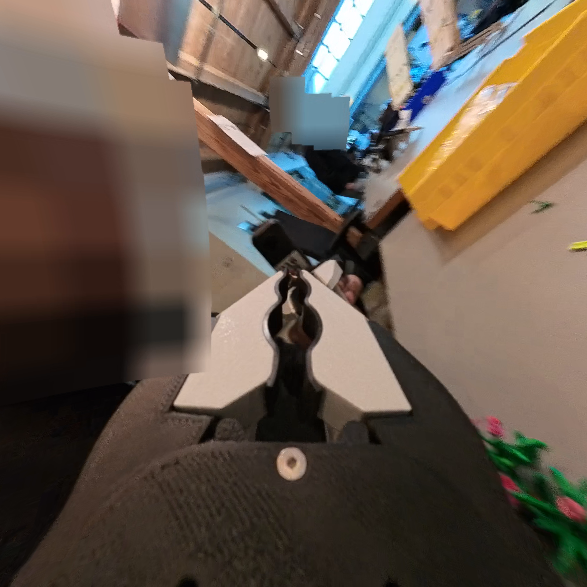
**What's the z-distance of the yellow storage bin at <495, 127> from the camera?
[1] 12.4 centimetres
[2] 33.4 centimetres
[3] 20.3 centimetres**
[2] 33.4 centimetres

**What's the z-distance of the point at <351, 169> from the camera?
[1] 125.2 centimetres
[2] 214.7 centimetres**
[2] 214.7 centimetres

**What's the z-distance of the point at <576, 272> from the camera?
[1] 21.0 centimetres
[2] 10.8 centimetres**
[1] 21.0 centimetres

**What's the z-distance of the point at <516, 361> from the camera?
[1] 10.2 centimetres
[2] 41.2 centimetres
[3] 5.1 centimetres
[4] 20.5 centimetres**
[4] 20.5 centimetres

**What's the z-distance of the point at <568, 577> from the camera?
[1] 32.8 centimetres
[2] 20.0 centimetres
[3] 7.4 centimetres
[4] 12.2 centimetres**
[4] 12.2 centimetres

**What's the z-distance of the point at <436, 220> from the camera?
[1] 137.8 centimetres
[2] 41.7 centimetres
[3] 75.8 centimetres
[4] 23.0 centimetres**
[2] 41.7 centimetres

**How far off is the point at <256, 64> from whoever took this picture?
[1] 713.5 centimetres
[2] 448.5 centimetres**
[2] 448.5 centimetres

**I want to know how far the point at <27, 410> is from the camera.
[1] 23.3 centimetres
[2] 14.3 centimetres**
[1] 23.3 centimetres

